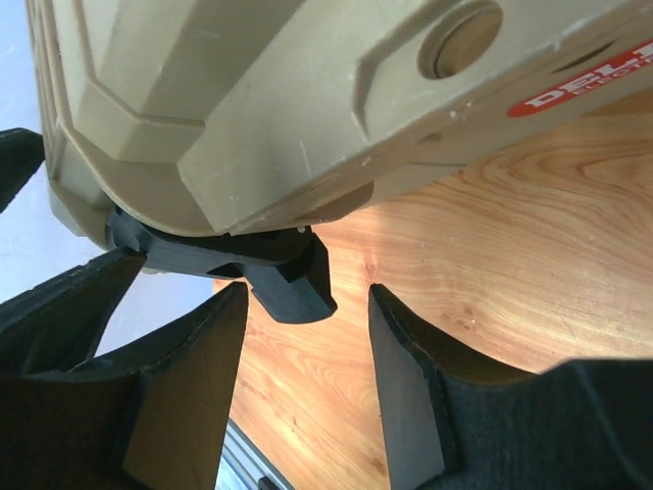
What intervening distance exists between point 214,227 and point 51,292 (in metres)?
0.05

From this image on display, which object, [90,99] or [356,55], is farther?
[90,99]

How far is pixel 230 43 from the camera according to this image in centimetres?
8.2

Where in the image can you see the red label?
(581, 91)

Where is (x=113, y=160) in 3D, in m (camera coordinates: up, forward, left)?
(0.025, 0.120, 0.064)

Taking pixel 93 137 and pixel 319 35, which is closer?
pixel 319 35

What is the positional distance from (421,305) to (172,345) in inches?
9.22

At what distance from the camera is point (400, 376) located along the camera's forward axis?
0.295ft

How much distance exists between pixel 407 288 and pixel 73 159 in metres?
0.23

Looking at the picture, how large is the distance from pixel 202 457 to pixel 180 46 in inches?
3.75

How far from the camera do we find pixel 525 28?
0.05 meters

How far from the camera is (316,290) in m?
0.17

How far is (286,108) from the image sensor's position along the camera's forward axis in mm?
90

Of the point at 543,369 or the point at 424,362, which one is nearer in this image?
the point at 424,362

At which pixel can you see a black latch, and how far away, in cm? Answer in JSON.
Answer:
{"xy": [288, 274], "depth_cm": 16.6}

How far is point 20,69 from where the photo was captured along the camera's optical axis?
18.27 inches

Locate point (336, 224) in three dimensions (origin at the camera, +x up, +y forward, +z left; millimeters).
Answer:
(17, 362, -12)

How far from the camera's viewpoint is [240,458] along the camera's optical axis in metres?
0.57

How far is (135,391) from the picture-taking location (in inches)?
2.50
